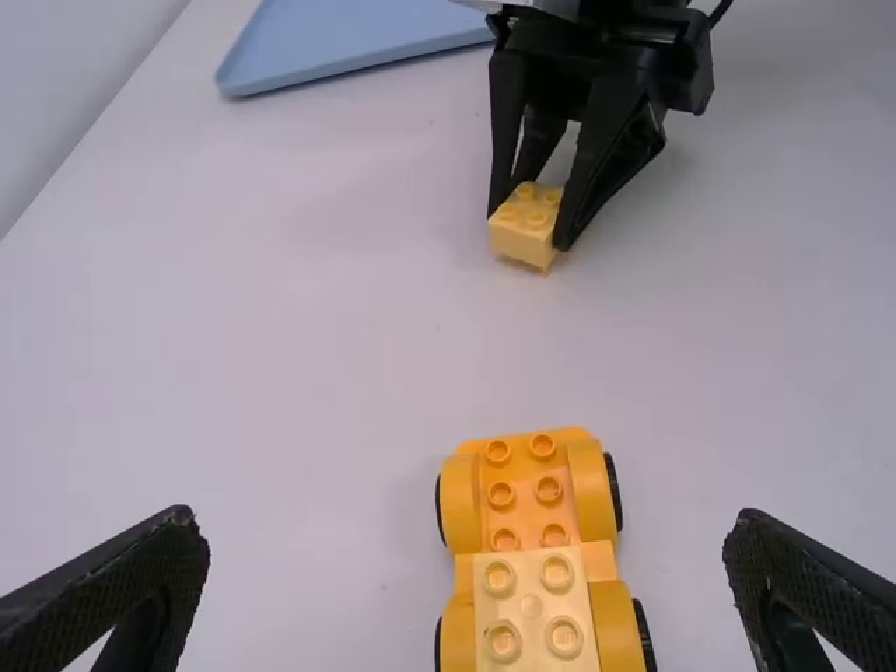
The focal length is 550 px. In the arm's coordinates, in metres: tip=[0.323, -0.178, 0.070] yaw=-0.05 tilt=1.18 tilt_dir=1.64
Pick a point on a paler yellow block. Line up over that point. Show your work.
Paler yellow block: pixel (532, 606)
Where the gripper would land: (535, 628)
Error right in the image ≈ 0.001 m
Error up in the image ≈ 0.005 m
Image right, in the arm's axes = (cos(yaw), sin(yaw)) = (cos(-0.05), sin(-0.05)) = (0.999, -0.050)
Image up, in the arm's axes = (-sin(yaw), cos(yaw)) = (0.050, 0.999)
Move = error right × image right + error up × image up = 0.001 × (0.999, -0.050) + 0.005 × (0.050, 0.999) = (0.001, 0.005) m
Target = tip + move = (0.323, -0.178) + (0.001, 0.005) = (0.324, -0.173) m
Distance to move = √(0.001² + 0.005²) = 0.005 m
Lined up to begin with (within 0.02 m)? 0.005 < 0.02, so yes
